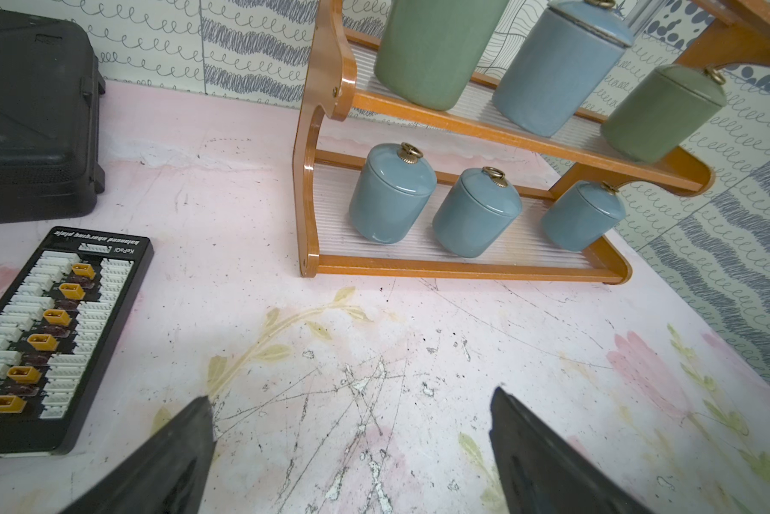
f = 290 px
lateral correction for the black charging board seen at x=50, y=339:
left
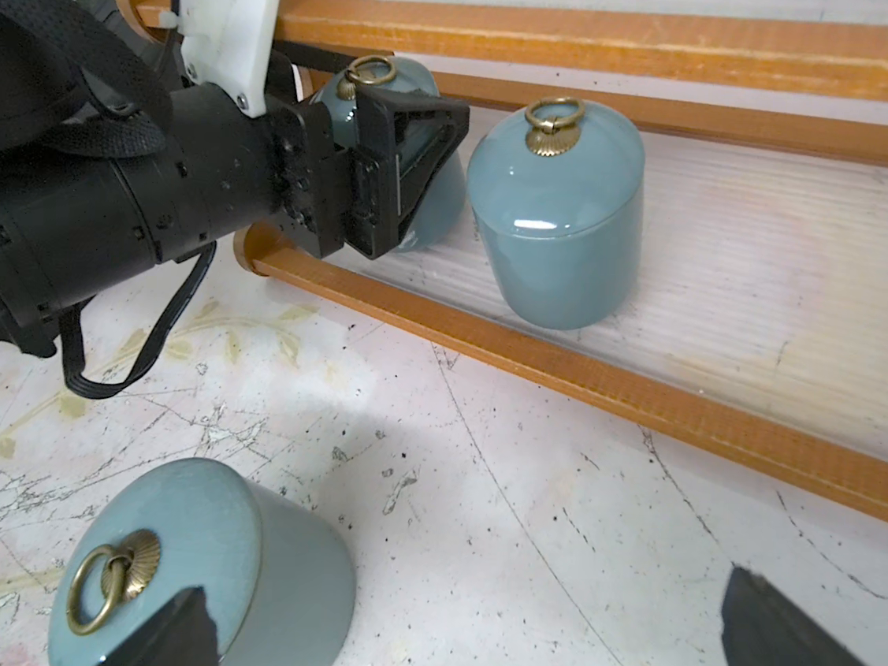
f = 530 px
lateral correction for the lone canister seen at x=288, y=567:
left
